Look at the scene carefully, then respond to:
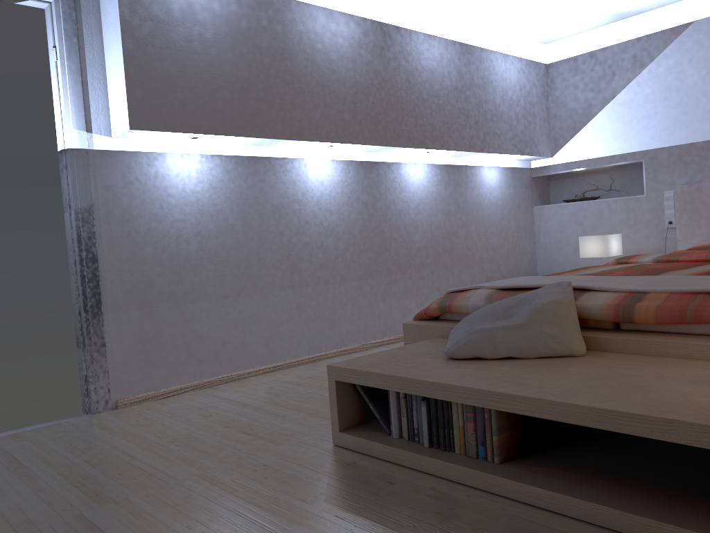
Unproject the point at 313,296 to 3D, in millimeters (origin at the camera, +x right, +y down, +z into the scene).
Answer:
(-267, 195, 3974)

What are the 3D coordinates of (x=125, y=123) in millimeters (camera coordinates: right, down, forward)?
(-1119, -694, 2994)

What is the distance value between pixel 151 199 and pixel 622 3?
3730 millimetres

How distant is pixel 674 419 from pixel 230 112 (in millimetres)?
2671

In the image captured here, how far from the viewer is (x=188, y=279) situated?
11.1ft

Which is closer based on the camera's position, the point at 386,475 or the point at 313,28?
the point at 386,475

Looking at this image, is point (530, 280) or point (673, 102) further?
point (673, 102)

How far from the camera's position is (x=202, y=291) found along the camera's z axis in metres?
3.45

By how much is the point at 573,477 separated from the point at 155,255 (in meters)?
2.37

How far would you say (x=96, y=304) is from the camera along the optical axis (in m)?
3.05

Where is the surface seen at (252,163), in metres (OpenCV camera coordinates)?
(-0.61, -0.62, 3.69)

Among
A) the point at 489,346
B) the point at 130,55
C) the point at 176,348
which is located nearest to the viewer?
the point at 489,346

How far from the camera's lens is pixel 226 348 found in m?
3.54

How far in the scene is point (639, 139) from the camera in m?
4.96

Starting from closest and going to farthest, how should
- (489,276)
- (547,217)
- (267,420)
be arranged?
(267,420)
(489,276)
(547,217)

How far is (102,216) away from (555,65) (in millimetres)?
4147

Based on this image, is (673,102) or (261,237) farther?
(673,102)

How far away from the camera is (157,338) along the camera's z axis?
3268 millimetres

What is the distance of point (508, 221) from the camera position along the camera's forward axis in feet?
17.9

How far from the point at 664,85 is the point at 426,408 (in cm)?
398

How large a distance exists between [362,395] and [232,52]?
208cm

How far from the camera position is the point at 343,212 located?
164 inches

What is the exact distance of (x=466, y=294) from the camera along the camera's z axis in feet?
9.09
